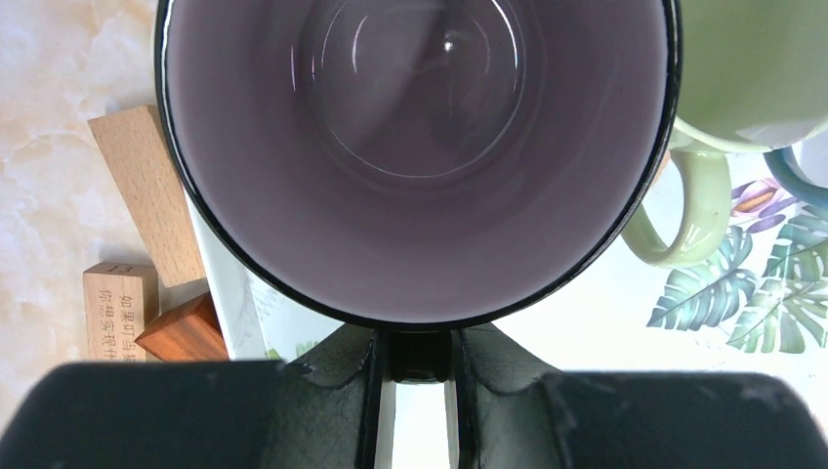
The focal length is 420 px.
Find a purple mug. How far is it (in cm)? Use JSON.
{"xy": [394, 131], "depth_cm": 12.9}
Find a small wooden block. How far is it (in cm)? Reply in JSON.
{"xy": [182, 337], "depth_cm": 18.5}
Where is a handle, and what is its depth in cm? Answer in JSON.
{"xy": [702, 166], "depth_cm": 12.4}
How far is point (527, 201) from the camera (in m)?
0.102
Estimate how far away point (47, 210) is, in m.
0.185
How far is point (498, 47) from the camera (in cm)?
12.2
